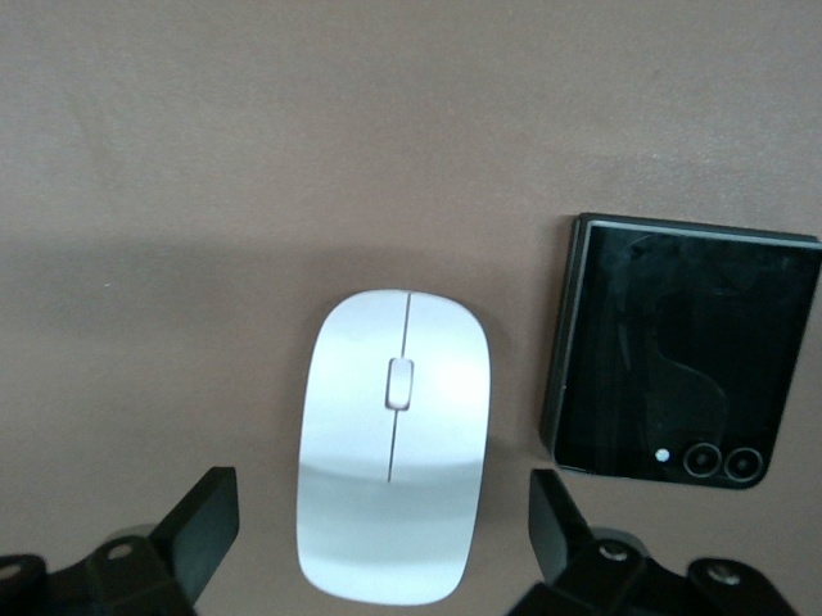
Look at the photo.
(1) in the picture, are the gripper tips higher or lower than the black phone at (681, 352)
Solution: lower
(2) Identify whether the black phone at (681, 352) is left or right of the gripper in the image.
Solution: right
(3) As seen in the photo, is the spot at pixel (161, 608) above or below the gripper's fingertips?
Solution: below
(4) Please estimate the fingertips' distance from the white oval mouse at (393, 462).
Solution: 24 millimetres
